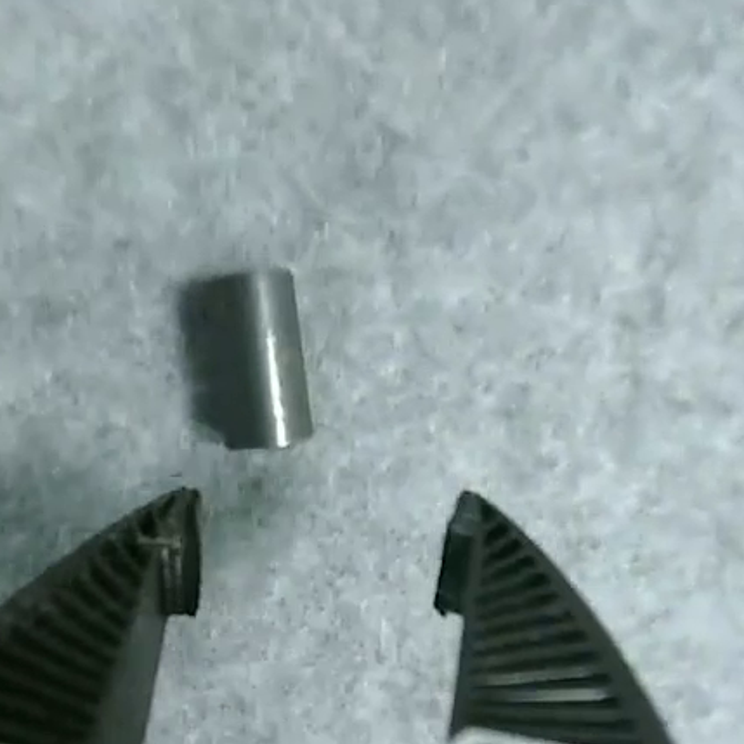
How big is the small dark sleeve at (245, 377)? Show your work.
Actual size ≈ 3.4 cm
Edges: (232, 272), (255, 448)
Size in pixels = √((255 - 232)² + (448 - 272)²) = 177 px
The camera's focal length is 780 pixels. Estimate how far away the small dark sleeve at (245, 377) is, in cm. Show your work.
Distance = focal length × actual size / size in pixels = 780 × 3.4 / 177 = 15.0 cm
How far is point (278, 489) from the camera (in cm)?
16.2
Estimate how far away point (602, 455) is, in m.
0.163
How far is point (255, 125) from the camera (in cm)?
16.1
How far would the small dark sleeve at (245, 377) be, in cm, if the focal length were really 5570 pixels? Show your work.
Distance = focal length × actual size / size in pixels = 5570 × 3.4 / 177 = 107.0 cm
